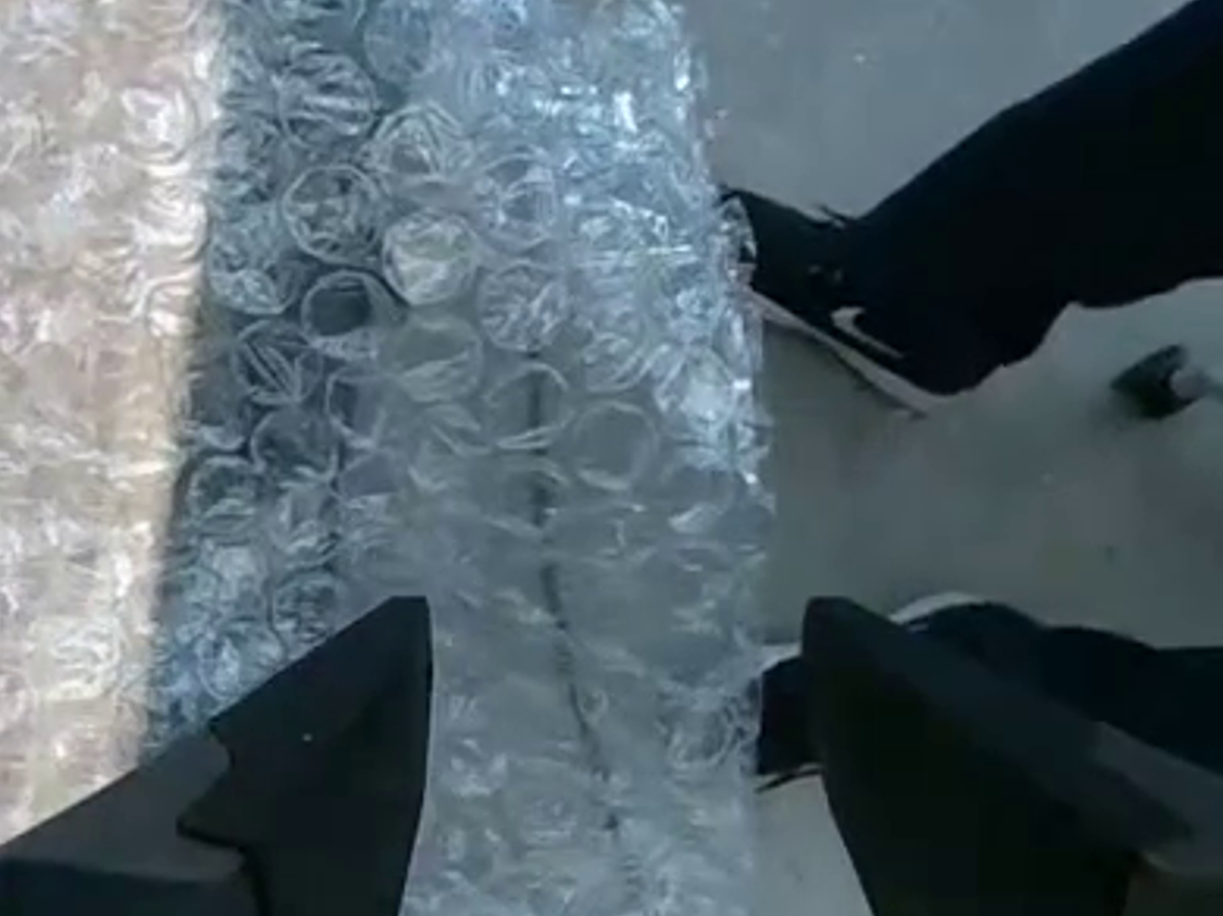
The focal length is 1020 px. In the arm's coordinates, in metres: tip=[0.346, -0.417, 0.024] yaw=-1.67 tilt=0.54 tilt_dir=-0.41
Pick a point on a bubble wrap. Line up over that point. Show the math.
Bubble wrap: at (139, 318)
Where the gripper would land: (569, 642)
Offset right in the picture ≈ -0.060 m
Offset up in the picture ≈ 0.044 m
Picture right, in the arm's axes = (cos(yaw), sin(yaw)) = (cos(-1.67), sin(-1.67)) = (-0.099, -0.995)
Picture up, in the arm's axes = (-sin(yaw), cos(yaw)) = (0.995, -0.099)
Move = offset right × picture right + offset up × picture up = -0.060 × (-0.099, -0.995) + 0.044 × (0.995, -0.099) = (0.050, 0.055) m
Target = tip + move = (0.346, -0.417) + (0.050, 0.055) = (0.396, -0.362) m
Distance to move = √(0.050² + 0.055²) = 0.074 m
Lined up before the move (within 0.02 m)? 0.074 ≥ 0.02, so no
